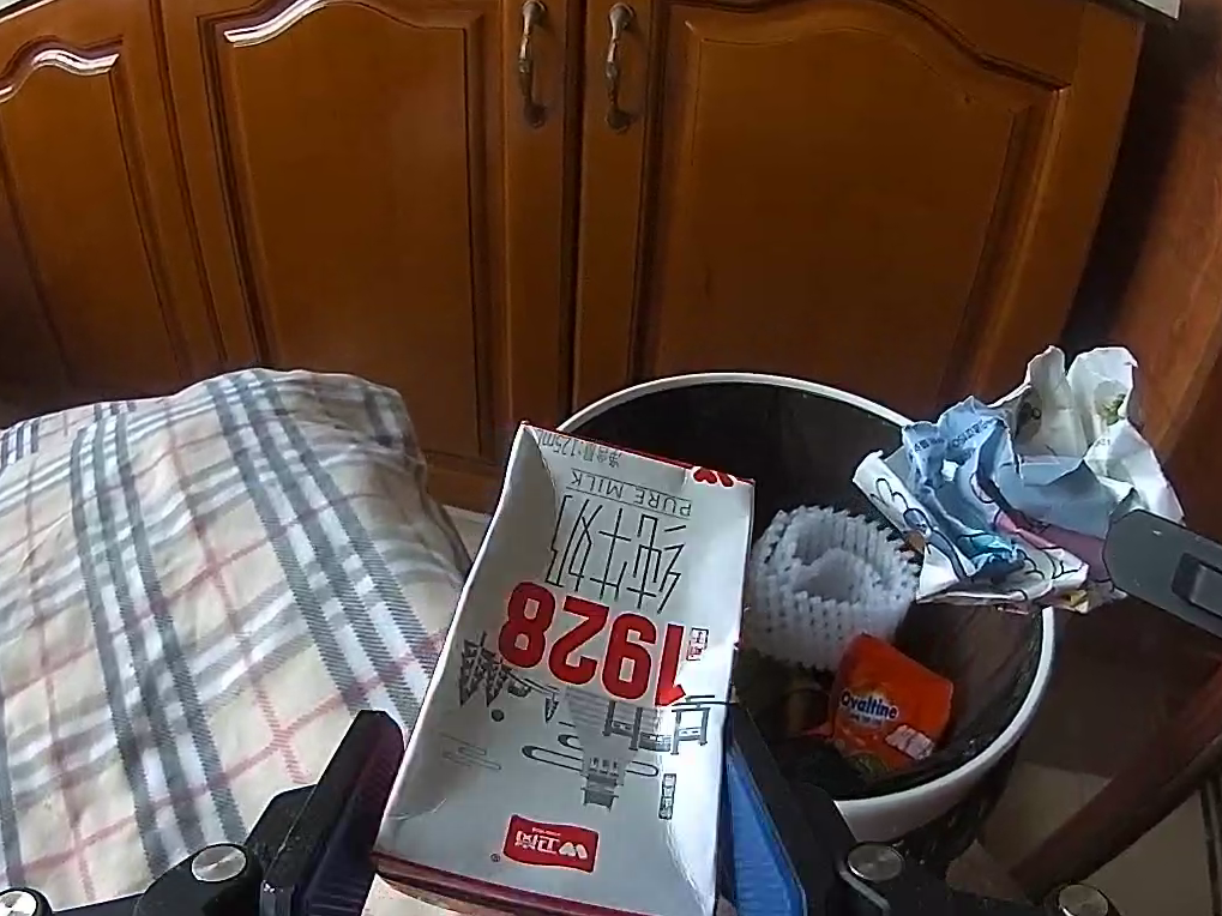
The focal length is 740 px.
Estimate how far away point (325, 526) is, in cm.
25.7
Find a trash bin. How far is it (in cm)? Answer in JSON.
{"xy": [796, 438], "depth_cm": 32.0}
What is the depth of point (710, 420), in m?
0.317
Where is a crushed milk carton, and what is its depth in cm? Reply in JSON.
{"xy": [557, 789], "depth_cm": 9.9}
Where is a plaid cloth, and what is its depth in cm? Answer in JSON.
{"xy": [50, 655], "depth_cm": 22.9}
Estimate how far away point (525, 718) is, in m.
0.105
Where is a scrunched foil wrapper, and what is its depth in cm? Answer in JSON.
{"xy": [1010, 492], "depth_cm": 13.4}
